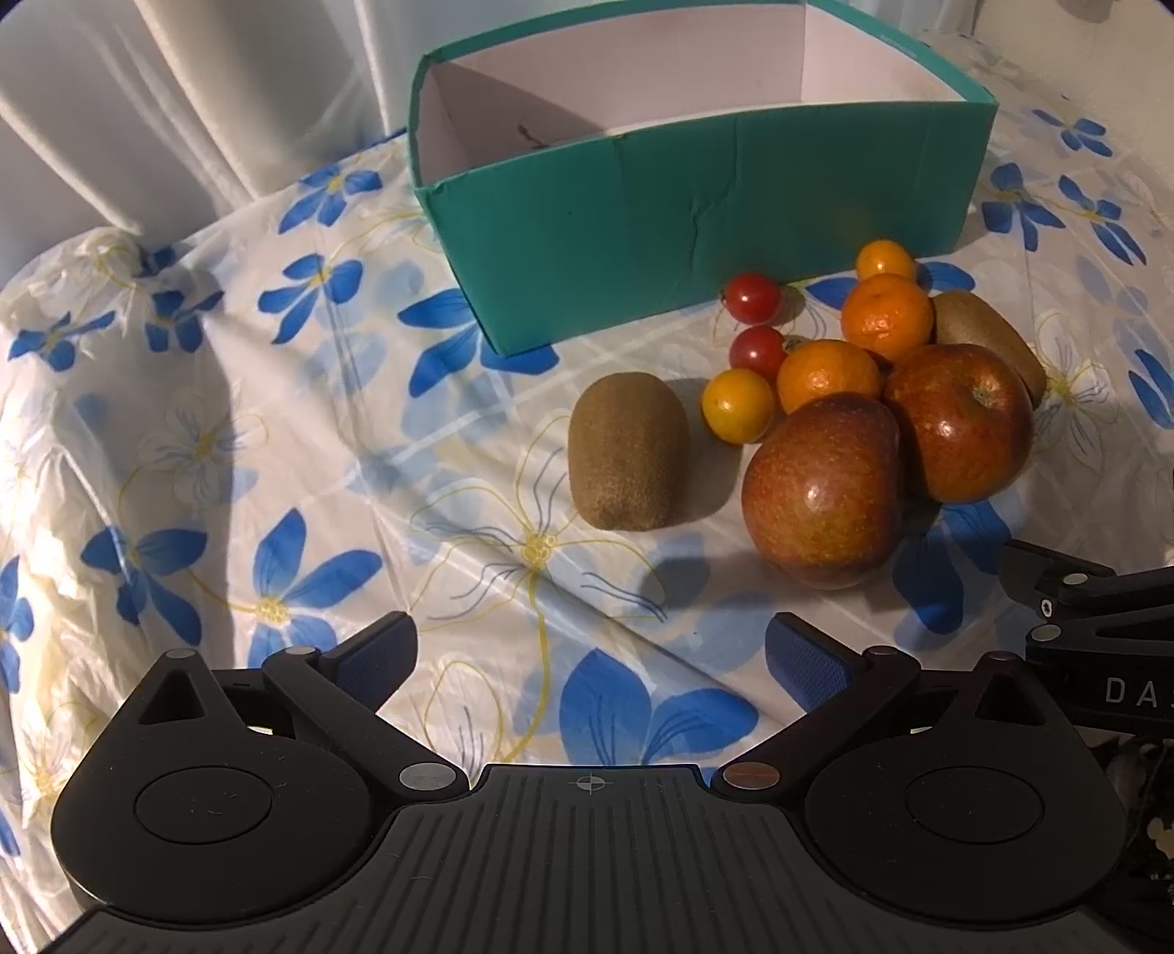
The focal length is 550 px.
For the brown kiwi seen at x=629, y=425, the width is 4.5 cm.
From where the picture was taken, the brown kiwi seen at x=629, y=425 is about 19.8 cm away.
Out of the flowered cloth seen at x=266, y=435 and the teal cardboard box seen at x=605, y=160, closest to the camera is the teal cardboard box.
